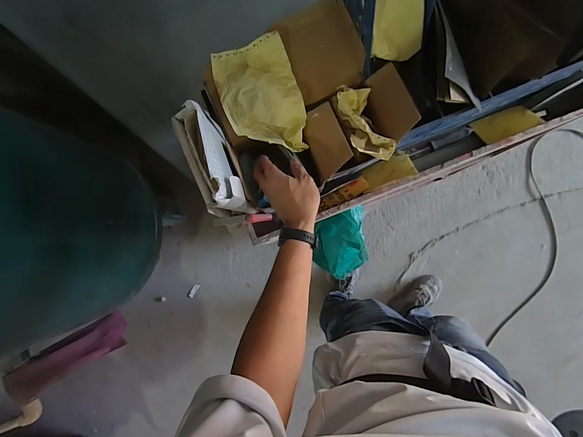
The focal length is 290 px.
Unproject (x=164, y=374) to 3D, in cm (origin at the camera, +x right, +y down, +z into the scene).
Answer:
(-58.8, 71.6, 130.5)

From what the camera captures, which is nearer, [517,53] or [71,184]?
[517,53]

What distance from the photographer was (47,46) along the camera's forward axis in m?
0.613

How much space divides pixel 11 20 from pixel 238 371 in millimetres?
771

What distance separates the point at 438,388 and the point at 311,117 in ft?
1.397

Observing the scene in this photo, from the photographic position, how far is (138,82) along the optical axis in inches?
29.61

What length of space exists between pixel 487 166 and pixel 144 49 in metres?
1.318

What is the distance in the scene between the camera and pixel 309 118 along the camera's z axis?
504mm

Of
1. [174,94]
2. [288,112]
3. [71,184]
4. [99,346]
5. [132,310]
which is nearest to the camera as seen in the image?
[288,112]

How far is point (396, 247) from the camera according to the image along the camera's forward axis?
4.209ft

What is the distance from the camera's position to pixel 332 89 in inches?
20.06

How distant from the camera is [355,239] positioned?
0.720 meters

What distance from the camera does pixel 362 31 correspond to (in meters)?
0.452

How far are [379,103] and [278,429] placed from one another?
1.580 feet

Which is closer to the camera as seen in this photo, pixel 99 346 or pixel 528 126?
pixel 528 126

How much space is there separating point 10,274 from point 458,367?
71.5cm

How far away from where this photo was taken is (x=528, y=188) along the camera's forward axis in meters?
1.255

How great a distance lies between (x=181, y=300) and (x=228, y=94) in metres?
1.048

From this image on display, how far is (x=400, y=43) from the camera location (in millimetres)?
468

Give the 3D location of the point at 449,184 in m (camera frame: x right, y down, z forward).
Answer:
(0.661, -0.145, 1.271)

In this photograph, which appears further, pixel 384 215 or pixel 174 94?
pixel 384 215

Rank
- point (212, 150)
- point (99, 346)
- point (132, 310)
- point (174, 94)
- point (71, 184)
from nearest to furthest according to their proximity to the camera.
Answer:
point (212, 150)
point (71, 184)
point (174, 94)
point (99, 346)
point (132, 310)

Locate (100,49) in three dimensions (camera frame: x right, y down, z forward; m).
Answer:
(-0.451, -0.397, 0.663)
